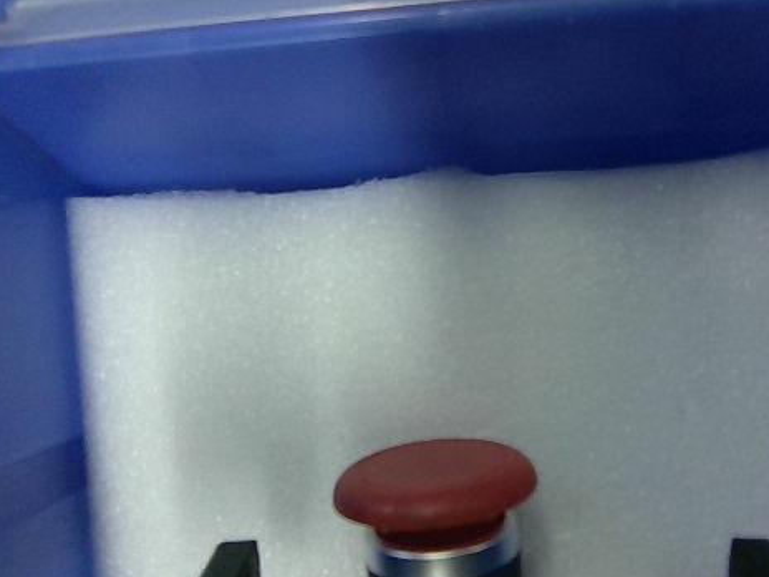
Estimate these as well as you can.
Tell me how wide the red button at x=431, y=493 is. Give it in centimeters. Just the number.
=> 3.5
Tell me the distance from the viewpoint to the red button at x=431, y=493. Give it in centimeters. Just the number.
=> 13.4
